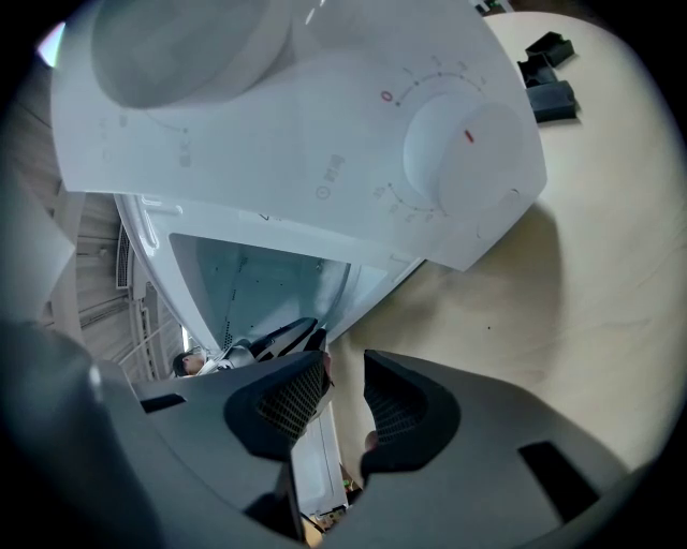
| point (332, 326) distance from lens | 24cm |
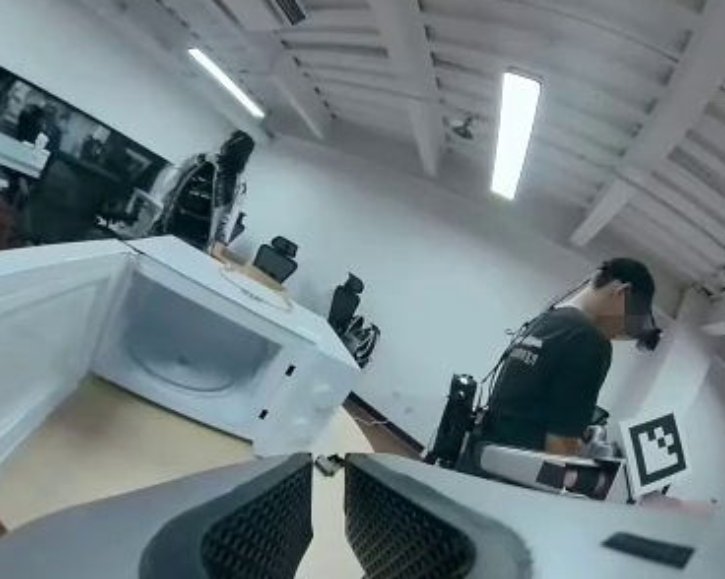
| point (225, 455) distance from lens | 45cm |
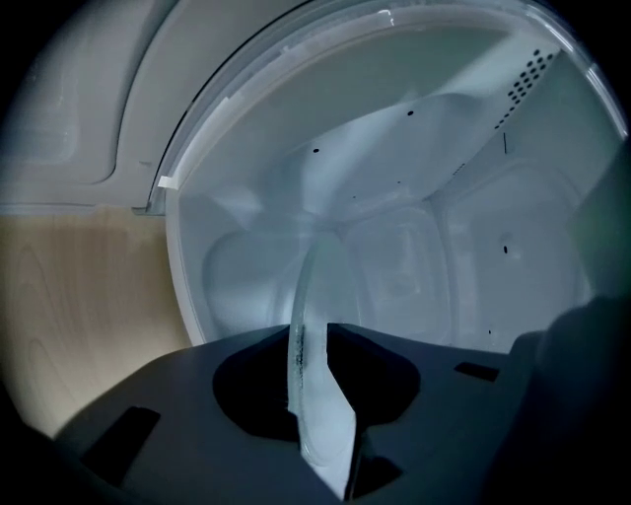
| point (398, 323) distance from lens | 24cm |
